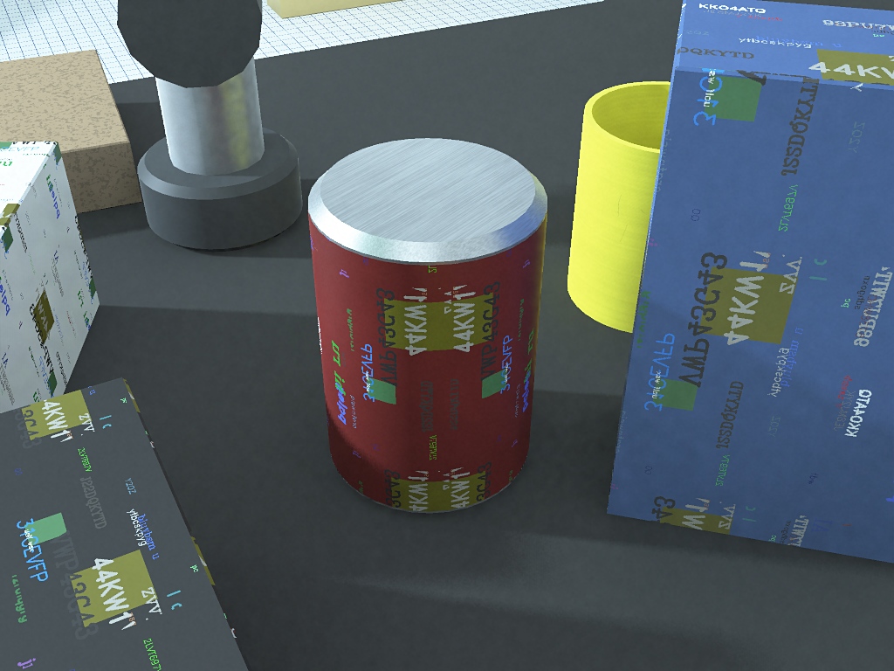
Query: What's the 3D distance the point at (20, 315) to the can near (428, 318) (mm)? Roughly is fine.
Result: Approximately 159 mm.
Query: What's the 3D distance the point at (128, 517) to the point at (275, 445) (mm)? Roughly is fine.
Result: Approximately 135 mm.
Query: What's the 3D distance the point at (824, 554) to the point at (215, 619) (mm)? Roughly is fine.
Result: Approximately 211 mm.
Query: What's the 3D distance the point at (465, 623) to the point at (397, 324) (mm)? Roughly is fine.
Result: Approximately 96 mm.
